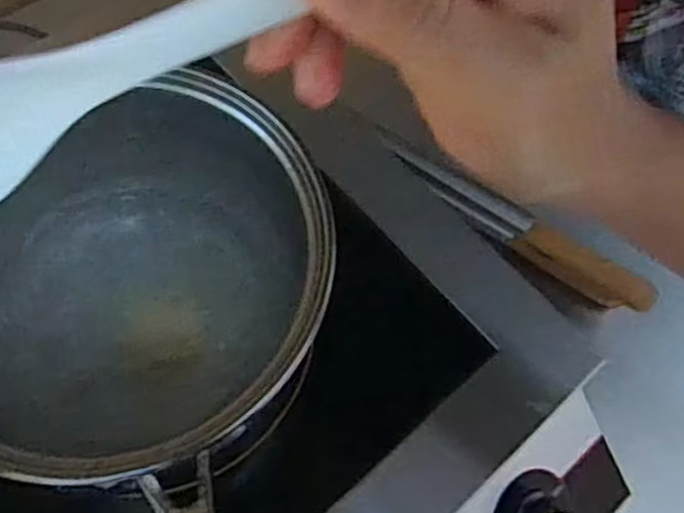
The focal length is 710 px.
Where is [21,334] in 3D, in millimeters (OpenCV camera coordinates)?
(-183, 42, 400)

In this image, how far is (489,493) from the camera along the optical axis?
0.473m

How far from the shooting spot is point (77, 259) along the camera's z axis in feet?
1.380

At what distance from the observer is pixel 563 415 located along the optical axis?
0.516 metres

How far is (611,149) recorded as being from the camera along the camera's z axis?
188 millimetres

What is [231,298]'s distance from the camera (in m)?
0.426

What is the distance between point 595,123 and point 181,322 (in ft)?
0.979

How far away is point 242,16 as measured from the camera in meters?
0.152

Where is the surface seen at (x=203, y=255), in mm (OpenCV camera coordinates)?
(-86, -3, 433)

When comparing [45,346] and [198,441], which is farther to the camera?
[45,346]

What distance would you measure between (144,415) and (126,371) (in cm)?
2.6

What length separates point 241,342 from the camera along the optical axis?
0.418 m

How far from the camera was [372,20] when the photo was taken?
0.137 m

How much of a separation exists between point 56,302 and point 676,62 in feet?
4.298

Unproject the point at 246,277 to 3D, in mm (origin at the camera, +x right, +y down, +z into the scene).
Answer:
(-59, 10, 429)

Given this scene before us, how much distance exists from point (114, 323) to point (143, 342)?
21 mm

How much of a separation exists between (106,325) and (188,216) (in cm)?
8.1

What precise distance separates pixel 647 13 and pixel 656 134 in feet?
4.013

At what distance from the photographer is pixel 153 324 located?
0.418 metres
